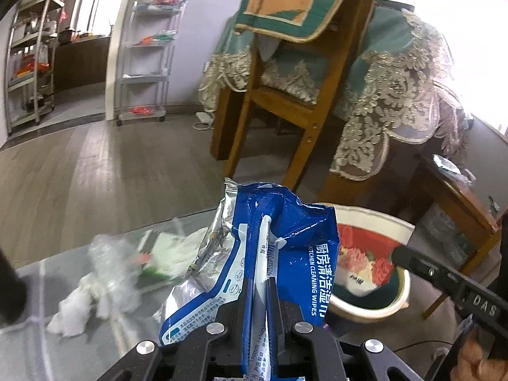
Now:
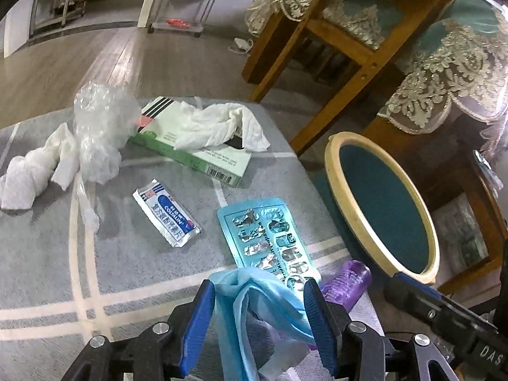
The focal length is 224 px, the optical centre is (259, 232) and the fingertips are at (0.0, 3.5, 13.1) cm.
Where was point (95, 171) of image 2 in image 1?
[125, 305]
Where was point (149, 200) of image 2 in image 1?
[165, 316]
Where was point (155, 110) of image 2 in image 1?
[149, 244]
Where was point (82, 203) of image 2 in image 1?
[123, 327]
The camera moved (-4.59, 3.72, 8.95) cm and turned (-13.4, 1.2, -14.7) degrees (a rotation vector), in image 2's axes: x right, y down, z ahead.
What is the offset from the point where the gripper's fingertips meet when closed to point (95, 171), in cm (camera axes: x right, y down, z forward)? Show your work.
In image 1: (125, 305)
Lens distortion: too large to triangulate
Estimated depth ≈ 13.0 cm
Right of the camera ≈ -12.3 cm
Down from the camera ≈ -4.6 cm
From the fingertips = (right, down, depth) - fingertips = (-12.3, -4.6, 13.0) - (0.0, 3.5, 13.1) = (-12.3, -8.1, -0.1) cm
Between the fingers? no
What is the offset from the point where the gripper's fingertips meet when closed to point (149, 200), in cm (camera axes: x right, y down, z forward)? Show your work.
In image 1: (165, 316)
Lens distortion: too large to triangulate
Estimated depth ≈ 15.2 cm
Right of the camera ≈ -8.3 cm
Down from the camera ≈ -2.4 cm
From the fingertips = (right, down, depth) - fingertips = (-8.3, -2.4, 15.2) - (0.0, 3.5, 13.1) = (-8.3, -5.9, 2.1) cm
Between the fingers? no
